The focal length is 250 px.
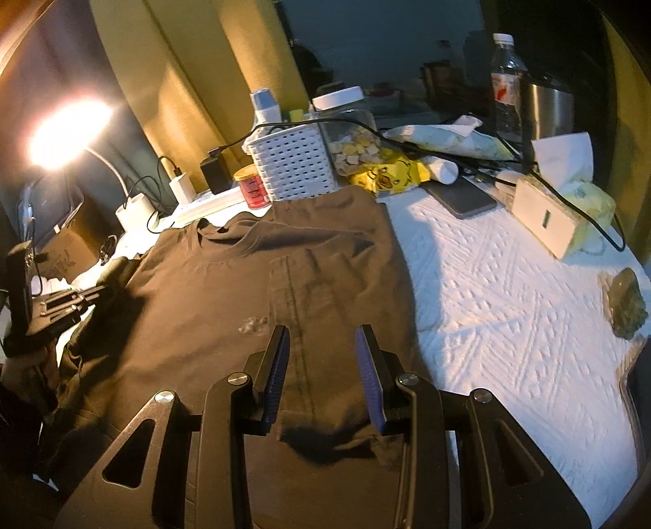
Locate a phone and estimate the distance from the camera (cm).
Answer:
(460, 195), 26.6 cm

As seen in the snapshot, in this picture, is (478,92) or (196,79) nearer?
(196,79)

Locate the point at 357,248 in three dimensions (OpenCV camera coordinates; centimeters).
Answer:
(3.3, -1.6, 24.4)

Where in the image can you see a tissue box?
(544, 215)

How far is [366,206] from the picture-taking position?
0.892ft

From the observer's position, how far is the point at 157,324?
0.799 feet

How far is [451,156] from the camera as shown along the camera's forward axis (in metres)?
0.28

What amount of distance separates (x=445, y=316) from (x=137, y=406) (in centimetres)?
29.5

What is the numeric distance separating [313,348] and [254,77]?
0.37m

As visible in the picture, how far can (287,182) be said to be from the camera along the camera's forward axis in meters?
0.33

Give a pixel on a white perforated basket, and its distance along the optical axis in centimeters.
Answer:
[293, 163], 30.7 centimeters

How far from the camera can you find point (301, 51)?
15.97 inches

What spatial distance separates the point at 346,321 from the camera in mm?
189

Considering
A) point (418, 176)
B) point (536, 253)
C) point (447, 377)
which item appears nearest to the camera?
point (447, 377)

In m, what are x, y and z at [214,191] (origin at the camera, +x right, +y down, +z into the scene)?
(-0.200, -0.134, 0.414)

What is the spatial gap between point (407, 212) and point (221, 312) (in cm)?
23.5

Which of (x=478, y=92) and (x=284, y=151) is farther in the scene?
(x=478, y=92)

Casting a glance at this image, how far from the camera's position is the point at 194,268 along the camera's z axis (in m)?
0.30

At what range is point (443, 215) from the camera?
25.9cm

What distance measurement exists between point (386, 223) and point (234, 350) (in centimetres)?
18.4

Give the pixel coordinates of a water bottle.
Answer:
[507,81]

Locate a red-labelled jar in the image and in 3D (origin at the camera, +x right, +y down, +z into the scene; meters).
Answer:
(252, 187), at (-0.109, -0.118, 0.363)
